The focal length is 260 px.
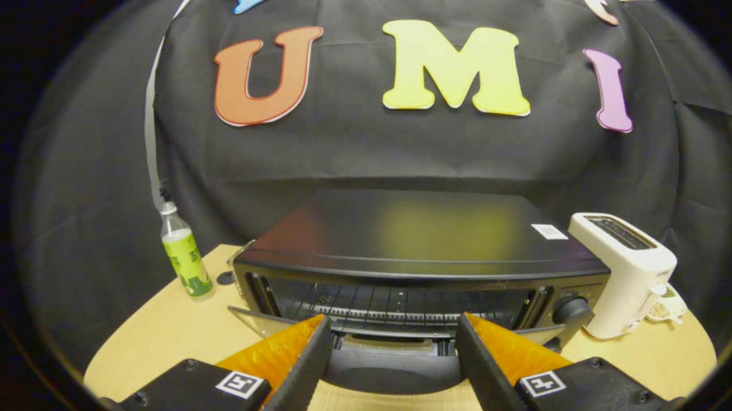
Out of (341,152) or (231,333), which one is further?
(341,152)

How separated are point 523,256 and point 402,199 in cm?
18.6

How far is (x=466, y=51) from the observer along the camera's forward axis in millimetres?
485

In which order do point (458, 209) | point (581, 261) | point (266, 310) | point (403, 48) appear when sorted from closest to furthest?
point (581, 261)
point (266, 310)
point (458, 209)
point (403, 48)

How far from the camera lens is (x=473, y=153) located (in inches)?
20.58

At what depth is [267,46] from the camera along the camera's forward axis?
526 millimetres

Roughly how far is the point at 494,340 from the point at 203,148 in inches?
29.81

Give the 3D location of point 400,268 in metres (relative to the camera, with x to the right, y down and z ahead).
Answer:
(0.024, 0.051, 0.177)

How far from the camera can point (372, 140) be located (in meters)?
0.548

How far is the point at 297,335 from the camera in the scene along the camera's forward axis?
11.7cm

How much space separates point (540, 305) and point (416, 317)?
16.9 centimetres

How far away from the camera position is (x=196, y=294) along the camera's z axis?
0.380 meters

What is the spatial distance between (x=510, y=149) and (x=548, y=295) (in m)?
0.456

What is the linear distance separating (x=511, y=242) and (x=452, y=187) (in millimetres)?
350

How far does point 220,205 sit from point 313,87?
41.5 cm

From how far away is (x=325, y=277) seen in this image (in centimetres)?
18.0

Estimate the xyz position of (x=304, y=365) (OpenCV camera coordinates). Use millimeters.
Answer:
(-30, 79, 92)

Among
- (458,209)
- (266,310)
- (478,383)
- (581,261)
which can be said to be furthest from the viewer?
(458,209)

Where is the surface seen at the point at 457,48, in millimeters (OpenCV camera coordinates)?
(200, -440, 487)

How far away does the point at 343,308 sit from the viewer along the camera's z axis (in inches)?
12.51

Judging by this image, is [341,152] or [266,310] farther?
[341,152]

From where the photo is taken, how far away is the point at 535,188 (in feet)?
1.687

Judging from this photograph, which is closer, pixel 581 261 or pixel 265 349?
pixel 265 349
